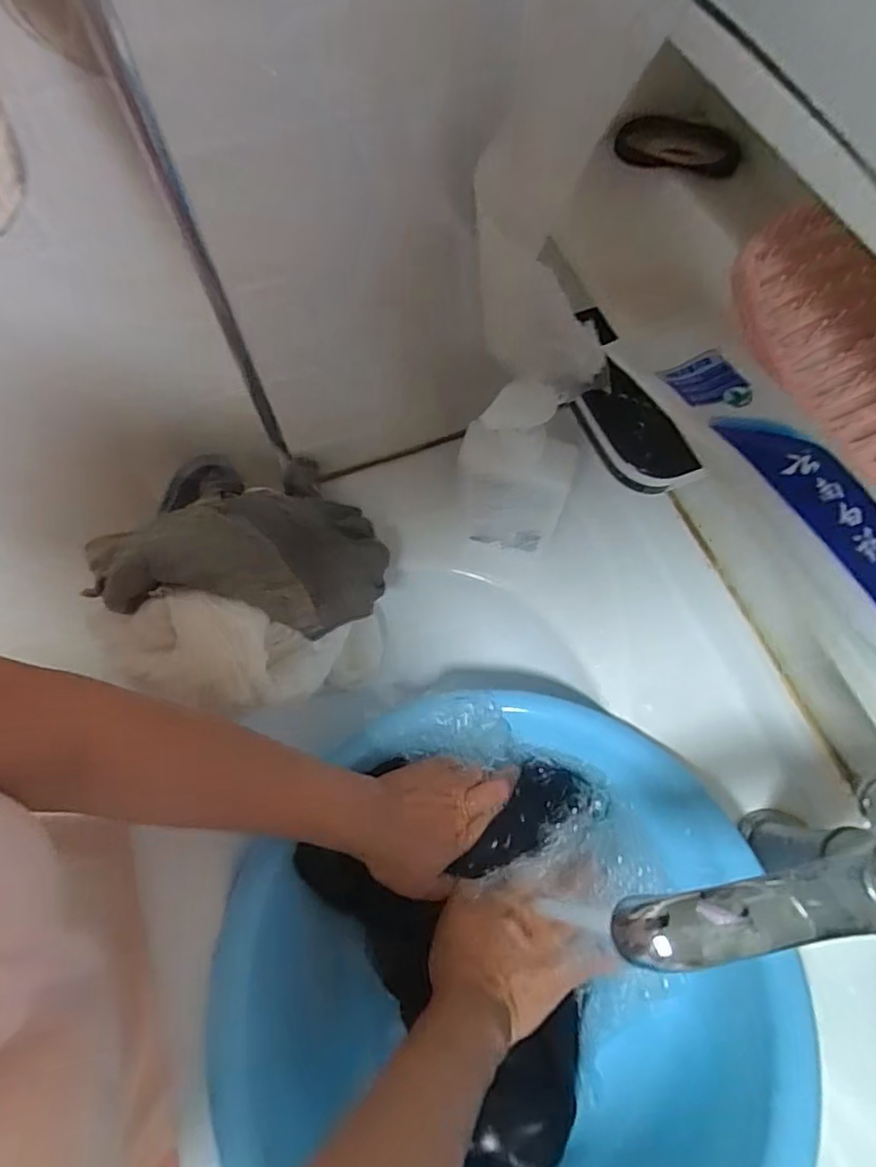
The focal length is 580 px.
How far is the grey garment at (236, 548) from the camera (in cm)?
44.1
